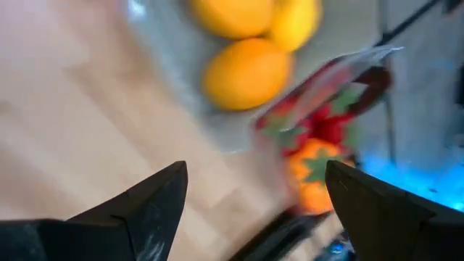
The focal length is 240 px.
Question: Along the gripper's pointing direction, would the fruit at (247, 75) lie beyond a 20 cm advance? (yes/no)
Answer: No.

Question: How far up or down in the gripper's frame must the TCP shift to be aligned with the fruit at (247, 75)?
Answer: 3.0 cm up.

